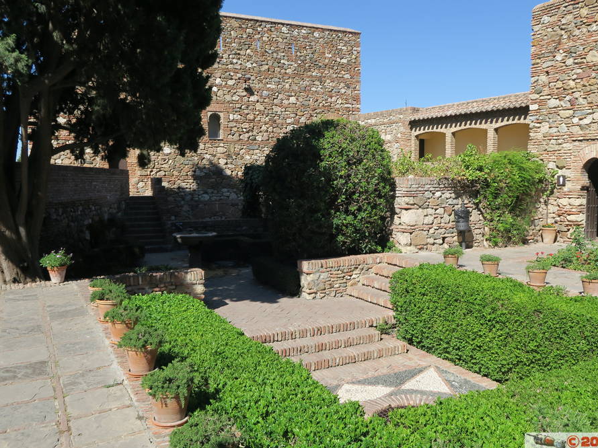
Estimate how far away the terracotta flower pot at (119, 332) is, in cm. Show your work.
Edges: (108, 327), (133, 327)
True span ≈ 25.7 cm
Span in pixels = 133 - 108 = 25 px
Focal length ≈ 490 px
Depth = focal length * true span / span in pixels = 490 * 25.7 / 25 = 503.7 cm
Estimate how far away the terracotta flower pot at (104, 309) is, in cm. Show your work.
Edges: (105, 300), (105, 322)
True span ≈ 26.8 cm
Span in pixels = 322 - 300 = 22 px
Depth = focal length * true span / span in pixels = 490 * 26.8 / 22 = 596.9 cm
